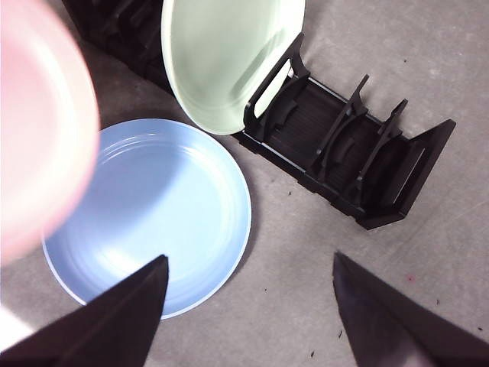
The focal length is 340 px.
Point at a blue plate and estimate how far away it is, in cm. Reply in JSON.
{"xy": [153, 206], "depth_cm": 36.4}
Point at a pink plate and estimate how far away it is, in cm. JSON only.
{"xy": [38, 130], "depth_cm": 25.0}
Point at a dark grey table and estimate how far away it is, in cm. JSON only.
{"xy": [428, 77], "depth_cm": 45.0}
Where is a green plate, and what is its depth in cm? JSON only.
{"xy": [226, 58], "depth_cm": 34.8}
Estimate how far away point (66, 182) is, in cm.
25.5
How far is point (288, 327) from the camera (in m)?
0.350
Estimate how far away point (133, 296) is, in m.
0.092
